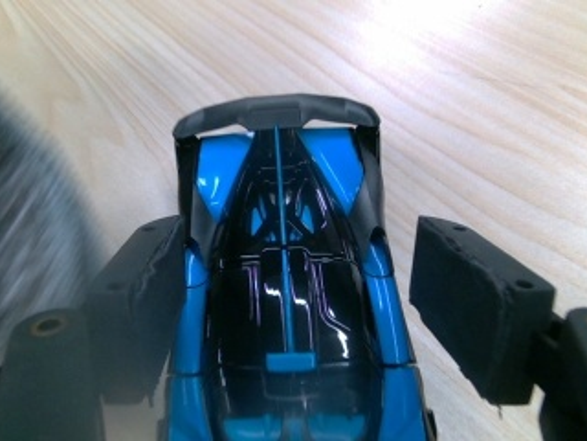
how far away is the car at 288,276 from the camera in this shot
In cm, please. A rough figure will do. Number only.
10

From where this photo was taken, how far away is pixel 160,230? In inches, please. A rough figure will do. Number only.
3

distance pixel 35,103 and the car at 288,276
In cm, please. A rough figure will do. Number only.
16

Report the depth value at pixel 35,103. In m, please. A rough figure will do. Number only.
0.18

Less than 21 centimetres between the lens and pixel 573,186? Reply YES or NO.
YES

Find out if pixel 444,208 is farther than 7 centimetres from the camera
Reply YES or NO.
YES

